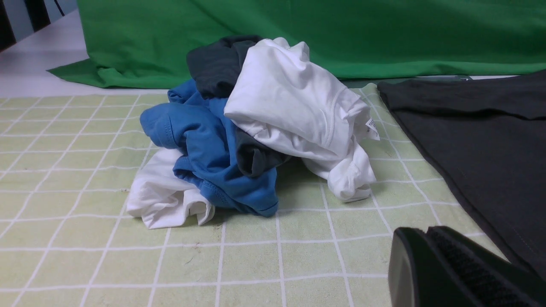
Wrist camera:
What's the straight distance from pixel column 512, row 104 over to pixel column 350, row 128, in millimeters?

286 mm

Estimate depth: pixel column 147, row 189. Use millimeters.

344 mm

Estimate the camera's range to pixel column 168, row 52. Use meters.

0.624 m

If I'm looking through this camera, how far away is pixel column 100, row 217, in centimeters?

35.3 cm

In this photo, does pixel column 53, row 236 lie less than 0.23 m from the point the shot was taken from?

no

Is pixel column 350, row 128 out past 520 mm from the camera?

no

